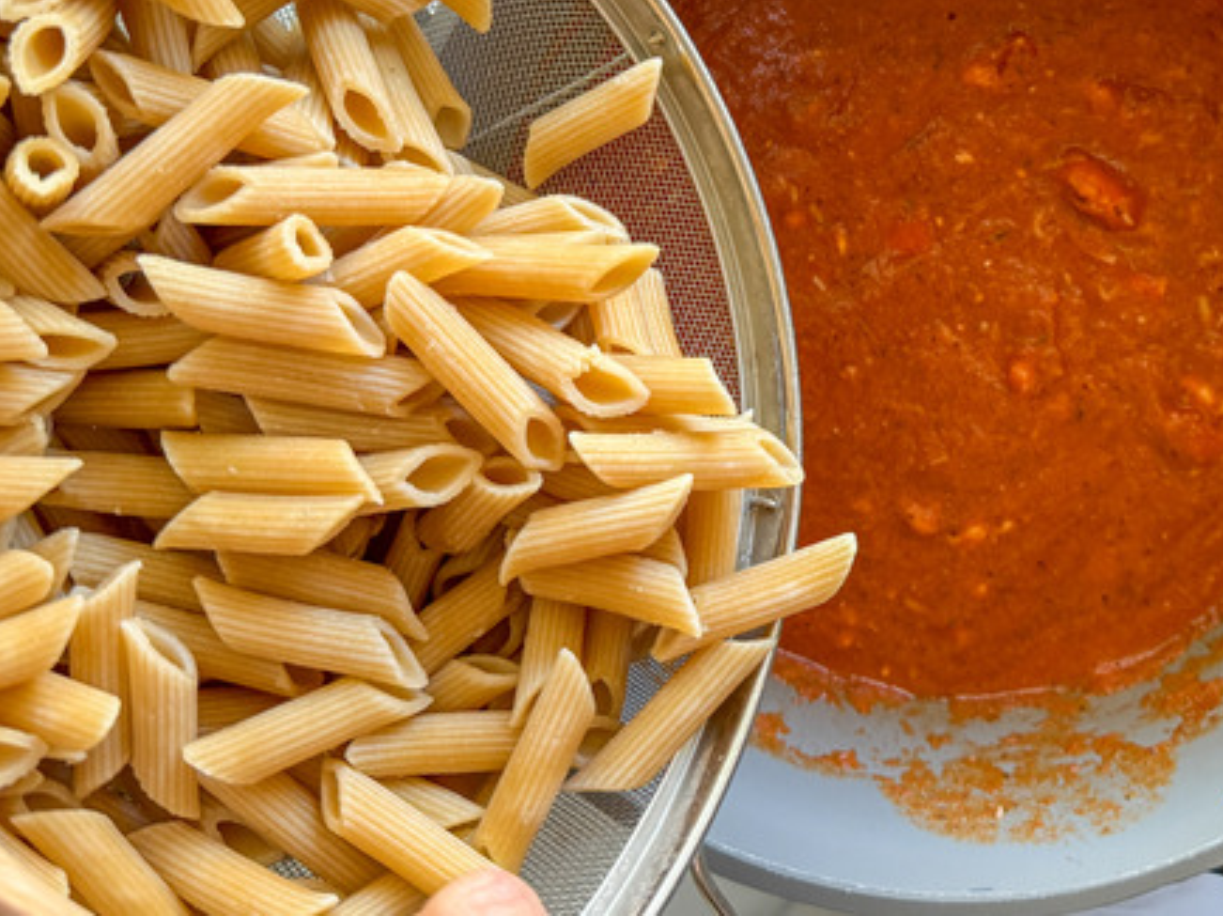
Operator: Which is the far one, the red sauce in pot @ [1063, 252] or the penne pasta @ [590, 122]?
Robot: The farther one is the red sauce in pot.
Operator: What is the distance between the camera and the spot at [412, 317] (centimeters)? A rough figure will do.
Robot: The spot at [412, 317] sits about 40 cm away.
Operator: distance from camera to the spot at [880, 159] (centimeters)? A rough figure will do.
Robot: About 53 cm from the camera.
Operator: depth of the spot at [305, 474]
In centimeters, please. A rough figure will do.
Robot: It's roughly 40 cm from the lens.
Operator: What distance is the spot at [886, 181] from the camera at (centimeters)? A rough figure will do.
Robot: 53 cm or so.
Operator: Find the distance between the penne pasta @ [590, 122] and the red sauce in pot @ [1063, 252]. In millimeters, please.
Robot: The distance is about 141 mm.
